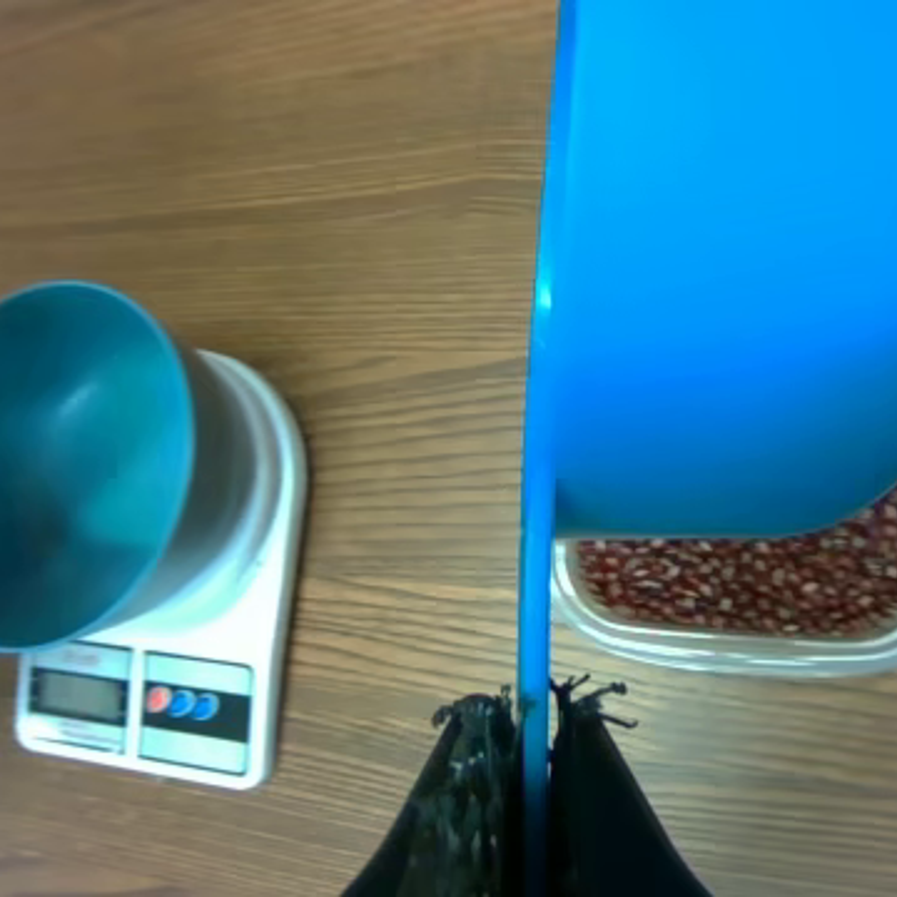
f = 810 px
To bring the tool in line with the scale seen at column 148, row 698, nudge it left.
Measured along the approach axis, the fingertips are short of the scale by 25.0 centimetres.
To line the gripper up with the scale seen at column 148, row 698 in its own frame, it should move 20.9 centimetres left and 22.1 centimetres down.
